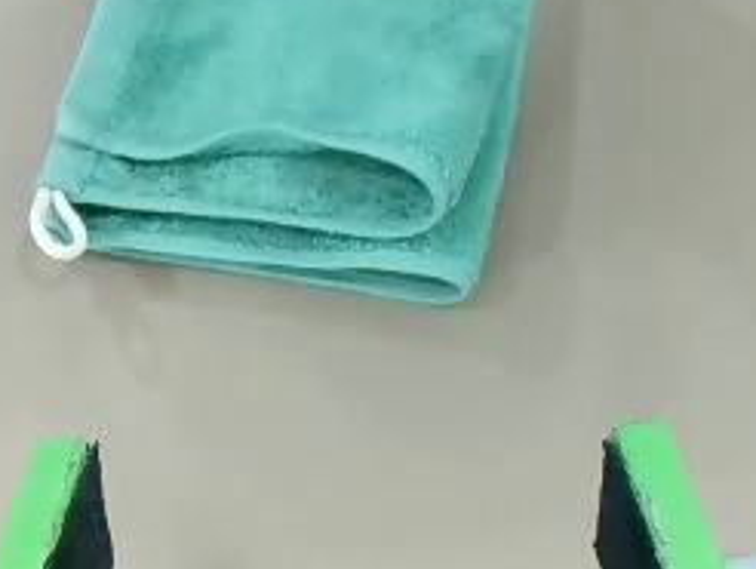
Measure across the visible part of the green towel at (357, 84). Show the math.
Physical size ≈ 17.1 cm
Opposite edges: (81, 49), (517, 105)
Size in pixels = √((517 − 81)² + (105 − 49)²) = 440 px
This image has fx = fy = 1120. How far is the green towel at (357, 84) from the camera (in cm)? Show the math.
Distance = focal length × physical size / size in pixels = 1120 × 17.1 / 440 = 43.5 cm
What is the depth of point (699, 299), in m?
0.387
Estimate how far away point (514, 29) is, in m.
0.420
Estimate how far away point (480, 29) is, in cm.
42.2
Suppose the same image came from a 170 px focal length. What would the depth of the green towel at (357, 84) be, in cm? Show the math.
Distance = focal length × physical size / size in pixels = 170 × 17.1 / 440 = 6.6 cm
